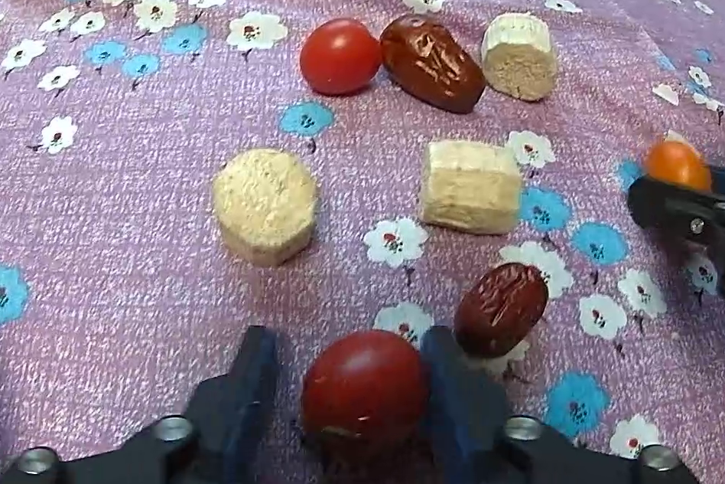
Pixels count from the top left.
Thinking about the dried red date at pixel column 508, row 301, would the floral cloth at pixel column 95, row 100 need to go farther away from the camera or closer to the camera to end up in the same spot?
Closer
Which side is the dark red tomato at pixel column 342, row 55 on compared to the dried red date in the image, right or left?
Left
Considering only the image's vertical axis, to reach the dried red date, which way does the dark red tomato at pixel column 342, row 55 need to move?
Down
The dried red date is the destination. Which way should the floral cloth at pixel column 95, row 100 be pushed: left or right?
Right
